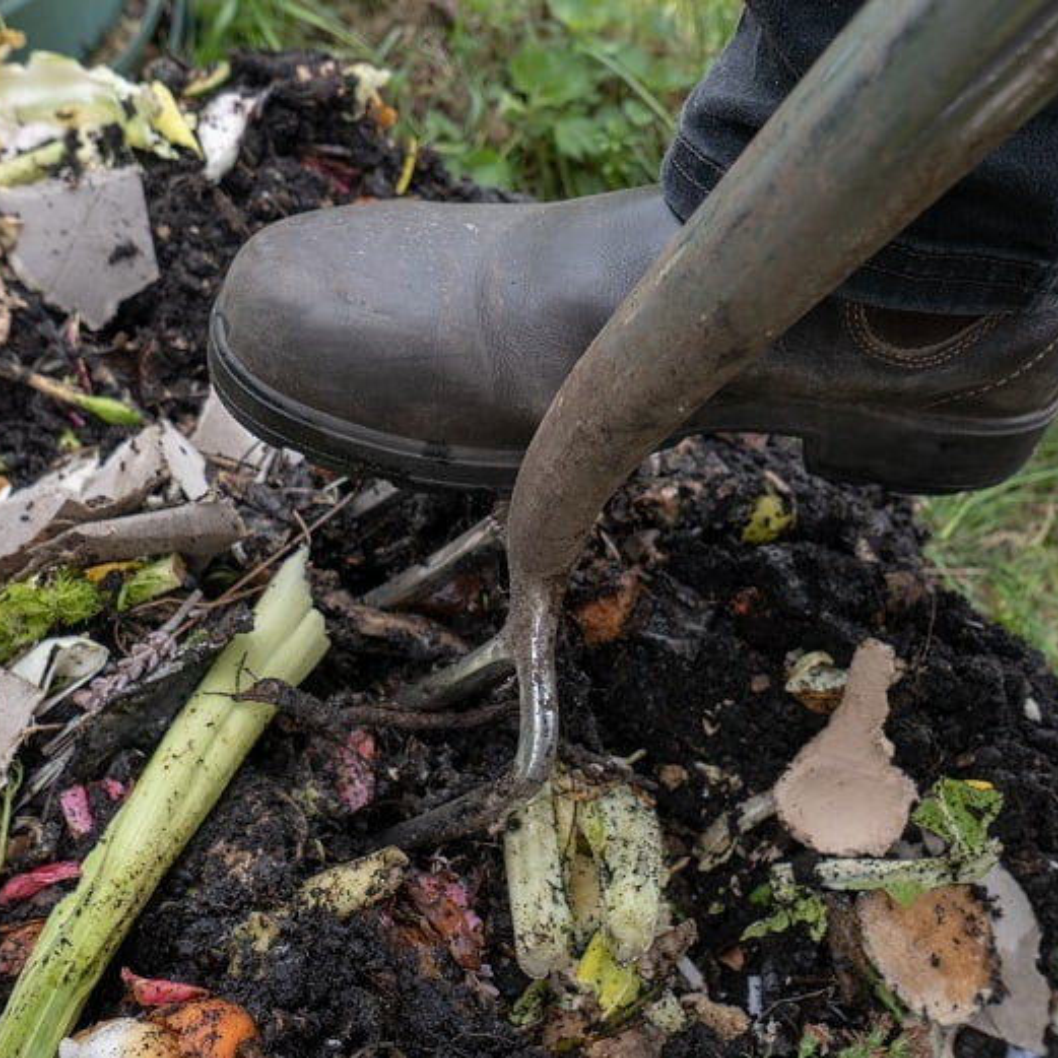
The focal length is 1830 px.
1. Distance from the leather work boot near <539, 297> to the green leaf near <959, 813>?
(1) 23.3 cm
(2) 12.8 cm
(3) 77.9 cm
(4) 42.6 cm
(1) 23.3 cm
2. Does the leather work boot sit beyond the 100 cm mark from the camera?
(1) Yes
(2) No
(2) No
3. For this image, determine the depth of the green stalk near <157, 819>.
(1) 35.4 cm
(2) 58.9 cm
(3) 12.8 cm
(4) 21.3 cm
(2) 58.9 cm
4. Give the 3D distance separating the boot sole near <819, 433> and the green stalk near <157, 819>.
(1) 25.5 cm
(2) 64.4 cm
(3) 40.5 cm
(1) 25.5 cm
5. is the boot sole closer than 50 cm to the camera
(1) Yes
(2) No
(2) No
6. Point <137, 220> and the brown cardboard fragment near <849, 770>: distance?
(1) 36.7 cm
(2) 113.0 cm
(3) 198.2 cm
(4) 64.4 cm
(1) 36.7 cm
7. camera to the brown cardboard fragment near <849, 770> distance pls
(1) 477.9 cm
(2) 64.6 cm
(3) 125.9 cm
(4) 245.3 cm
(2) 64.6 cm
